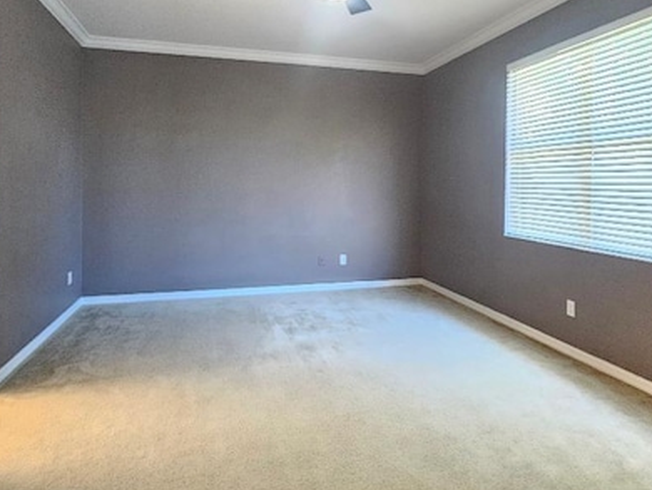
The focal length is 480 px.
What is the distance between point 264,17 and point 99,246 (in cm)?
299

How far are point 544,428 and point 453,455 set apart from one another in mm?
610

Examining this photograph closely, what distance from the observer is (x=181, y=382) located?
324cm

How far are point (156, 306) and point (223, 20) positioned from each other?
2.97 metres

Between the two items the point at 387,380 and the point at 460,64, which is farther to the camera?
the point at 460,64

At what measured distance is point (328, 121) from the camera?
5.63 meters

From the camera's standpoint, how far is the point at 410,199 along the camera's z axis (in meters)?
6.07

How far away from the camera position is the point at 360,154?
5809 millimetres

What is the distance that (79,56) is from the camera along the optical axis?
4741 mm

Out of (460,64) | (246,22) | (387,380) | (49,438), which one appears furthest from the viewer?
(460,64)

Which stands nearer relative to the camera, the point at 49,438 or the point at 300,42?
the point at 49,438

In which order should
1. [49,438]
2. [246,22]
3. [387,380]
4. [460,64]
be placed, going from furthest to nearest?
[460,64] → [246,22] → [387,380] → [49,438]

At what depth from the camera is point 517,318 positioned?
4324mm

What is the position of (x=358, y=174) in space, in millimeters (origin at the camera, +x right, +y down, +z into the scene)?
(406, -899, 5833)

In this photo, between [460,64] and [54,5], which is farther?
[460,64]

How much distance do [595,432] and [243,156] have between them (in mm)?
4191

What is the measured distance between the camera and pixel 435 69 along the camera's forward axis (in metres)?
5.57

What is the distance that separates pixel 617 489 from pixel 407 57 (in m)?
4.67

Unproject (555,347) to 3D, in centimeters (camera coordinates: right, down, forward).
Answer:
(180, 77, 384)

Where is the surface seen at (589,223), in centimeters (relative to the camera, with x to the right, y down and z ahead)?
(194, -18, 350)

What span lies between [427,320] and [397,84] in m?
3.00

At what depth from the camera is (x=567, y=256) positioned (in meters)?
3.70

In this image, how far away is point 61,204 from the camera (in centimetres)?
432
